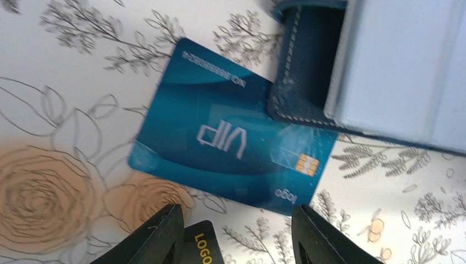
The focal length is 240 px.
In this wrist-cam shot, is the open card holder at pixel (x=396, y=71) on the left or the right side of the fingers?
Answer: The answer is right.
How far off is the black card at pixel (x=202, y=247) from the hand's fingertips (cm)?
Answer: roughly 2.3 centimetres
Say the move that gets the fingers lined up with the teal-blue card at pixel (x=231, y=143). I need it in cm.
Answer: Translate 0.3 centimetres left and 2.4 centimetres up.
From the camera's perspective on the wrist, up or down to point at the open card holder at pixel (x=396, y=71)?
Answer: Up from the camera's view.
How much further along its pointing direction must the tool tip go to reach the level of the open card holder at pixel (x=396, y=71) (cm)?
Answer: Approx. 2.7 centimetres.
Approach-axis distance from fingertips to the teal-blue card at pixel (x=231, y=143), please. I need it in cm.
Answer: I'd say 1.7 centimetres.
